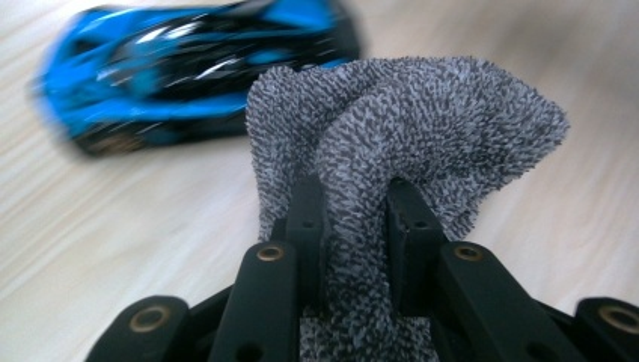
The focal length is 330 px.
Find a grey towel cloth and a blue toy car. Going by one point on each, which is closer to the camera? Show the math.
Grey towel cloth: pixel (437, 122), depth: about 8.3 cm
Blue toy car: pixel (151, 71), depth: about 14.5 cm
Depths: 8.3 < 14.5
Closer: grey towel cloth
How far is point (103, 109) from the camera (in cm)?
14.1
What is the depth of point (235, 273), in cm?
15.1
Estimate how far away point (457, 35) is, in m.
0.211
